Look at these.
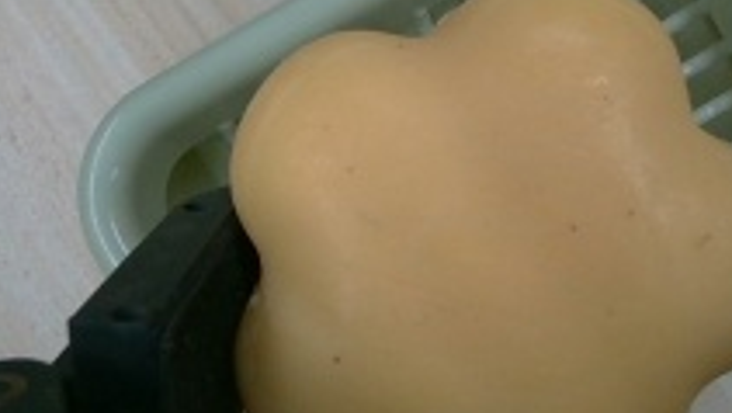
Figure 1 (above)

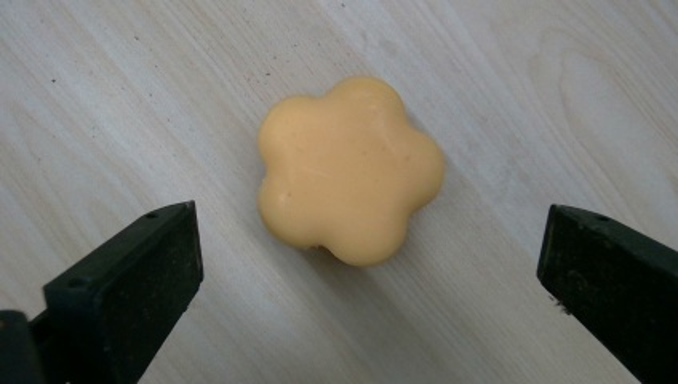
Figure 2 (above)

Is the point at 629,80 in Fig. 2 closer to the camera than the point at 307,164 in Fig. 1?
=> nope
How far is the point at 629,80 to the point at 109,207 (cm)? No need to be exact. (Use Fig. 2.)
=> ~23 cm
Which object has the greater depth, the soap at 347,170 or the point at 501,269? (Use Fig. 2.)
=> the point at 501,269
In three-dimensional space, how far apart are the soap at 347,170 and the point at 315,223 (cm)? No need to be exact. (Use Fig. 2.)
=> ~2 cm
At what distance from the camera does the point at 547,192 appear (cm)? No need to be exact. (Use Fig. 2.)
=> ~15 cm
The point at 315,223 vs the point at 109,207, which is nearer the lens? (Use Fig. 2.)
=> the point at 315,223
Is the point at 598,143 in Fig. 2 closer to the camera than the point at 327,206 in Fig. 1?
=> nope
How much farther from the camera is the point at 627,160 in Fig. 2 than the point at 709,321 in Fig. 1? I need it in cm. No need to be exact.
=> 8 cm
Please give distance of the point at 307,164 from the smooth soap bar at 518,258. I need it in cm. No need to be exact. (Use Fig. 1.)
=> ~2 cm
